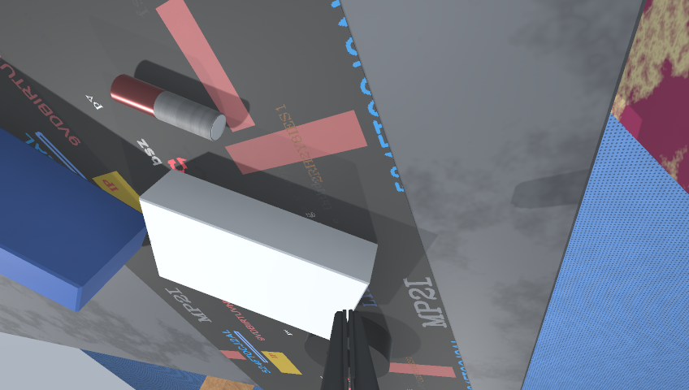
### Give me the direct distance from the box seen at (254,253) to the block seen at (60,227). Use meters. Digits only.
0.127

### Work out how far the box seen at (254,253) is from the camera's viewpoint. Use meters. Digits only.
0.171

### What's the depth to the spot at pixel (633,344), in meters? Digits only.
1.492

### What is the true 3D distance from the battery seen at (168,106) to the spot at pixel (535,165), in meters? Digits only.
0.164

